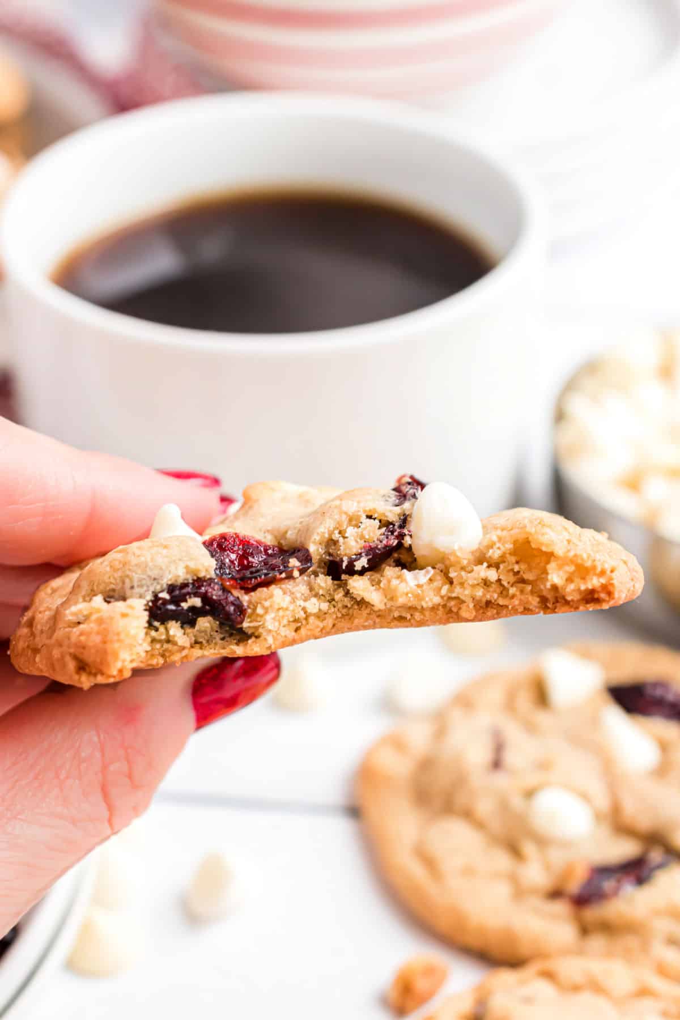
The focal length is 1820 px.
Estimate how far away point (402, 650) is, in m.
0.323
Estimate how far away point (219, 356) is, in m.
0.274
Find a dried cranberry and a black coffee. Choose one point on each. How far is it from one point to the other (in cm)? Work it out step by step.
Dried cranberry: pixel (254, 560), depth ≈ 20.8 cm
Black coffee: pixel (276, 264), depth ≈ 32.3 cm
Gap across the image ≈ 4.9 cm
Depth gap = 32.3 - 20.8 = 11.5 cm
Distance = √(gap across the image² + depth gap²) = √(4.9² + 11.5²) = 12.5 cm
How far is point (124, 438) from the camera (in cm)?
29.4
